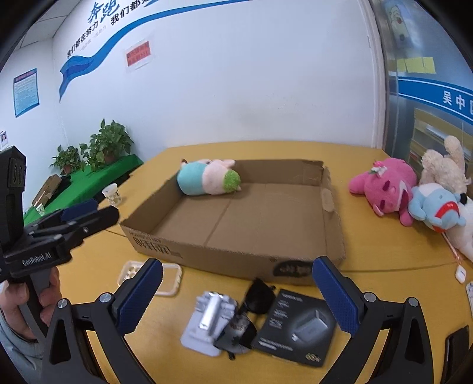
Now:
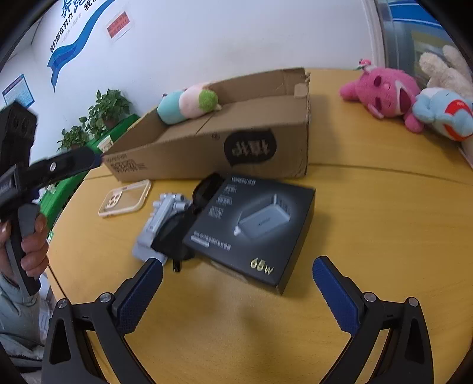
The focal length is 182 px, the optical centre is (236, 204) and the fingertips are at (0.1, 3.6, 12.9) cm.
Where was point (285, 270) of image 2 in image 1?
[325, 357]
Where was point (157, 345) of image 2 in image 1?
out of view
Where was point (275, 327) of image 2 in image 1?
out of view
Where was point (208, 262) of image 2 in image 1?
[266, 354]
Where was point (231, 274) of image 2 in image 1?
[284, 361]
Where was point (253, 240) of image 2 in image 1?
[307, 343]
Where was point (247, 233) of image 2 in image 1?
[302, 338]
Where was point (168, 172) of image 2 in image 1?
[203, 266]
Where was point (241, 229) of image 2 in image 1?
[297, 336]
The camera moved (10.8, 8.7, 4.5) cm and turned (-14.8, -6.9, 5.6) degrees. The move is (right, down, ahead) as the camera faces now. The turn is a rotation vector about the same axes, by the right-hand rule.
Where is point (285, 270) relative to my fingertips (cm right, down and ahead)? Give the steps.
Match in image 1: (325, 357)
Lens distortion: too large to triangulate
Depth by eye ≈ 12.3 cm
Right of the camera ≈ 3.5 cm
Down from the camera ≈ 4.8 cm
From the fingertips = (right, down, depth) - fingertips = (3.5, 4.8, 12.3) - (0.1, 3.6, 12.9) = (3.4, 1.2, -0.6) cm
Would the fingertips close on that exact spot? maybe
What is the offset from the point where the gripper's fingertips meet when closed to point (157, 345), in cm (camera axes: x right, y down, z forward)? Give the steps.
Match in image 1: out of view, so can't triangulate
Depth by eye ≈ 13.9 cm
Right of the camera ≈ -8.6 cm
Down from the camera ≈ 15.3 cm
From the fingertips = (right, down, depth) - fingertips = (-8.6, 15.3, 13.9) - (0.1, 3.6, 12.9) = (-8.7, 11.7, 1.0) cm
Would the fingertips close on that exact spot? no
